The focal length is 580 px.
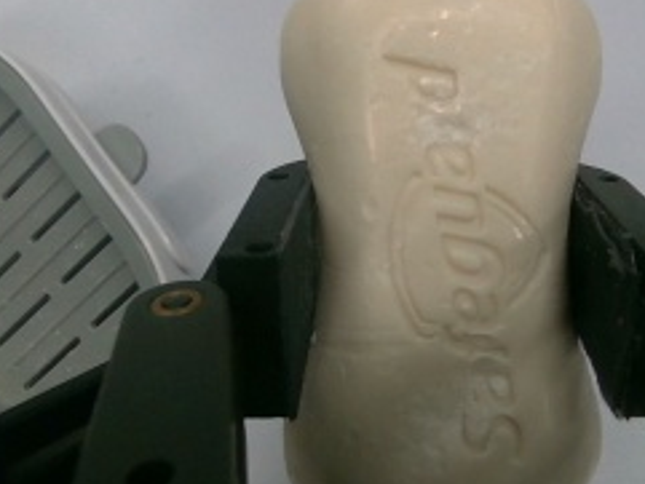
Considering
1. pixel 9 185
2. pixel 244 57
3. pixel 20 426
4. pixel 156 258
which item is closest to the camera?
pixel 20 426

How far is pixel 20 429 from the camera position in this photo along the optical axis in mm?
68

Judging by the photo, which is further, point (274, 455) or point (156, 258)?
point (274, 455)

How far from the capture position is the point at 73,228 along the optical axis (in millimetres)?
184

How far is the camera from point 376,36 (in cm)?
7.3

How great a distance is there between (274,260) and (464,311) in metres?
0.025

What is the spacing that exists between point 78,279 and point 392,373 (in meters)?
0.136

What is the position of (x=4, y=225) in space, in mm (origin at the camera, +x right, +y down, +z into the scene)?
(-96, -5, 192)

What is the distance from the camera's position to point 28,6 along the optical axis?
0.235 meters

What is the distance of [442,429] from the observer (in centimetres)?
7.4

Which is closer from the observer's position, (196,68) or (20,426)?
(20,426)

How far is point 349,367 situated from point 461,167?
0.099 ft

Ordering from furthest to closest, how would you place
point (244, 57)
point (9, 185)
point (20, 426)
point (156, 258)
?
point (244, 57), point (9, 185), point (156, 258), point (20, 426)

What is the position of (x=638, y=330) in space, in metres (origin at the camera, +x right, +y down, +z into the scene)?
(0.039, 0.011, 0.067)

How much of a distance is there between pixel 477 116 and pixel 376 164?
0.014 metres

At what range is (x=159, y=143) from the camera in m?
0.223

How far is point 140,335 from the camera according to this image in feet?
0.223

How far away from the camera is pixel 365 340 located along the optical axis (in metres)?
0.076

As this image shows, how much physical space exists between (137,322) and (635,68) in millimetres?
207

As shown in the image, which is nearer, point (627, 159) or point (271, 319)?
point (271, 319)

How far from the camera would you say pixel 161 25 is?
0.229 meters

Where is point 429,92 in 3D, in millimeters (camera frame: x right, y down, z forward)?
(14, -19, 73)

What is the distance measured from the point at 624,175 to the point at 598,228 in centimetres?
14.7
